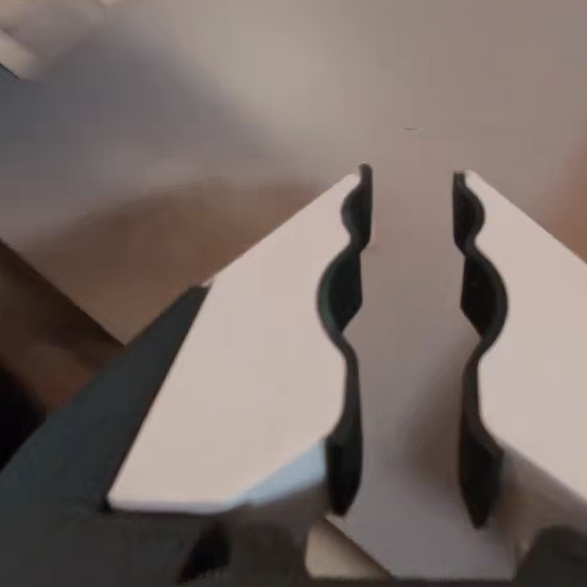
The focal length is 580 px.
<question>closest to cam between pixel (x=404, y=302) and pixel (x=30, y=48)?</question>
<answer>That would be pixel (x=404, y=302).</answer>
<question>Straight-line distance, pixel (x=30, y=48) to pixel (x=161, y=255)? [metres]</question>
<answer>0.125 m or so.</answer>
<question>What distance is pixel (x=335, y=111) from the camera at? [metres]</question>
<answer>Its depth is about 0.219 m.</answer>
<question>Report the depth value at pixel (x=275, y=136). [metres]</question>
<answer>Approximately 0.225 m.</answer>
